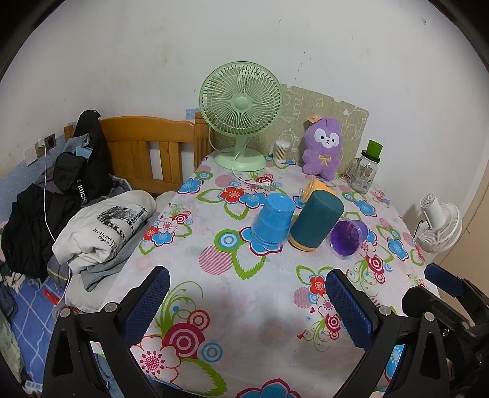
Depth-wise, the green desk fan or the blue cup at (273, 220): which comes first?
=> blue cup
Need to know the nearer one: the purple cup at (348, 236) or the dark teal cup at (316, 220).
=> dark teal cup
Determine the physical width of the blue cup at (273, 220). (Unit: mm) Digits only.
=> 62
